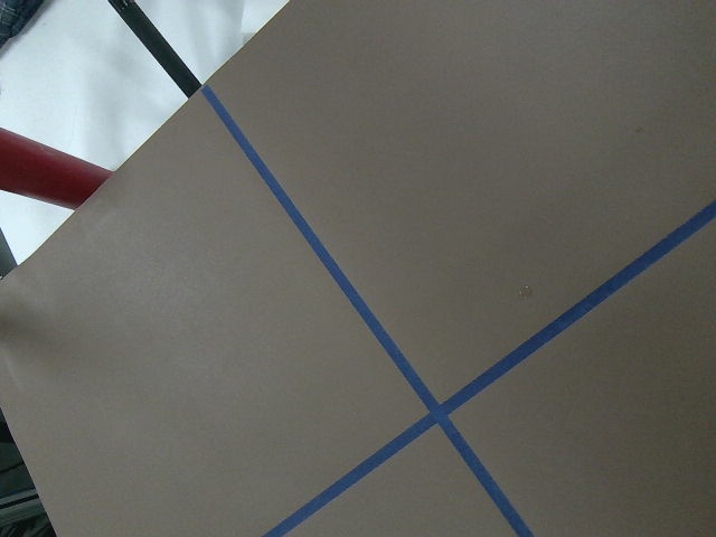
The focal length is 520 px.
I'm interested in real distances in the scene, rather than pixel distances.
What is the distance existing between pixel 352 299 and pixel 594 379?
203mm

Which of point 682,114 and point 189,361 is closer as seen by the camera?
point 682,114

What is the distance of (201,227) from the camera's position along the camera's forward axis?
1.703 feet

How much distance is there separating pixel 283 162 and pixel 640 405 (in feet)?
1.191

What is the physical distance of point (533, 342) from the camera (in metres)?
0.408

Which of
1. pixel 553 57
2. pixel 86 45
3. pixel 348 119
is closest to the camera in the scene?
pixel 553 57

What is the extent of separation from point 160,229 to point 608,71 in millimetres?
436

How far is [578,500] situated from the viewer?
0.385 m

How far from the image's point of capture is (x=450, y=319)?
431 millimetres

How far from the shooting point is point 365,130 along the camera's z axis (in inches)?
18.68

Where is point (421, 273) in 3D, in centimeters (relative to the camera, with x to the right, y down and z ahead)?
(5.4, 0.2, 44.3)

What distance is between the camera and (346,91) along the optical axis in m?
0.485

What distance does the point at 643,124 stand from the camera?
401mm

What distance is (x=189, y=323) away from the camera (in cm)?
51.1

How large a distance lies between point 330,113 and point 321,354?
0.732ft

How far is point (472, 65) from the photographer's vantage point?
0.449 m

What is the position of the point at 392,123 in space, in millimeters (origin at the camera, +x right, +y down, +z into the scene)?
(30, -133, 467)

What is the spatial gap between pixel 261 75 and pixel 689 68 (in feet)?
1.219

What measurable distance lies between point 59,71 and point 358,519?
71.7 centimetres

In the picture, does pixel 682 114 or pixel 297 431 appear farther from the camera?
pixel 297 431

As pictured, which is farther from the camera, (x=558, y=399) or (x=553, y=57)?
(x=553, y=57)

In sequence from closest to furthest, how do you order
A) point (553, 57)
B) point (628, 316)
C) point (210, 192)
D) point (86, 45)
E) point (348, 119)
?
1. point (628, 316)
2. point (553, 57)
3. point (348, 119)
4. point (210, 192)
5. point (86, 45)

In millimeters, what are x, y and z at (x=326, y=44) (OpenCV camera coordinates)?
(-31, -218, 497)
